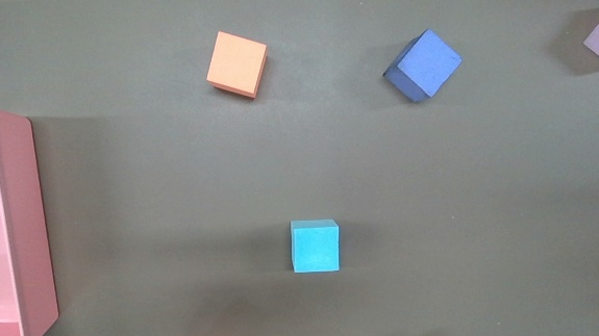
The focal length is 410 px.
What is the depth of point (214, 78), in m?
0.489
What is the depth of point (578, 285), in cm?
60.8
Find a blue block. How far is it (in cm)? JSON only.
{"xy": [426, 63], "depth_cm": 49.0}
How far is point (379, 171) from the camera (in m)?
0.575
